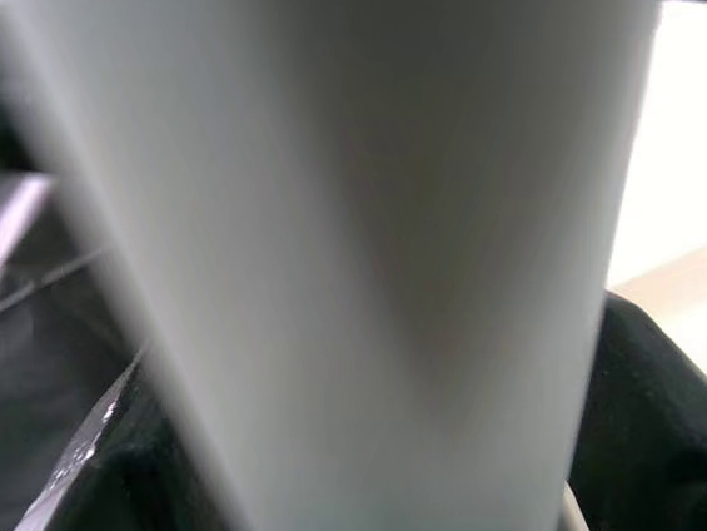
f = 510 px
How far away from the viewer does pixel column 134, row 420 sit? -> 62 mm.
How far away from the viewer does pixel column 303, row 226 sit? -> 53 mm.
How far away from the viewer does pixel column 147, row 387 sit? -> 66 mm.
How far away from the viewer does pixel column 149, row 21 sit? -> 45 mm.
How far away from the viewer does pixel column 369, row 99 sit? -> 45 mm.
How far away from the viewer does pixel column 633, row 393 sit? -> 64 mm.
